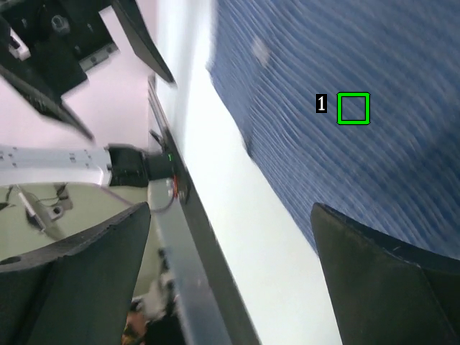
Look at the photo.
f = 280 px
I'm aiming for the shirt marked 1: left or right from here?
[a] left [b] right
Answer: [b] right
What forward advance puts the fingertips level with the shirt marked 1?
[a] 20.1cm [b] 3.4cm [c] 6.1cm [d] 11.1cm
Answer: [c] 6.1cm
